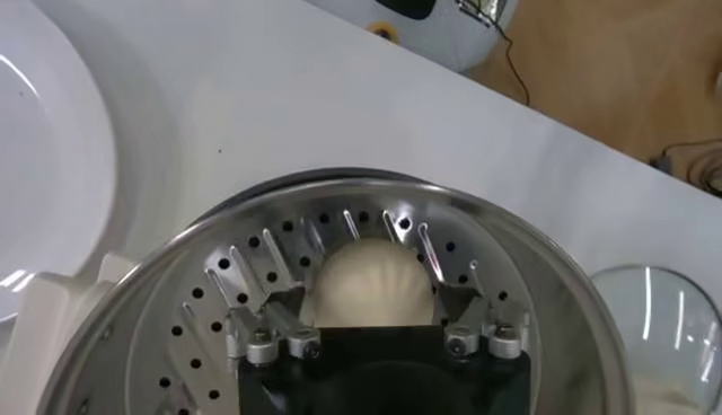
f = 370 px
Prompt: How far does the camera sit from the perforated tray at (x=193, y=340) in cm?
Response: 23.5

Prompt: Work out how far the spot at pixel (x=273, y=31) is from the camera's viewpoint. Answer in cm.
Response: 34.9

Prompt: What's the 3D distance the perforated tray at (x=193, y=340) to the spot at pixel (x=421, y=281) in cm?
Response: 14.9

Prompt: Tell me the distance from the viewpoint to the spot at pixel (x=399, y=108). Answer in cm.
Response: 37.8

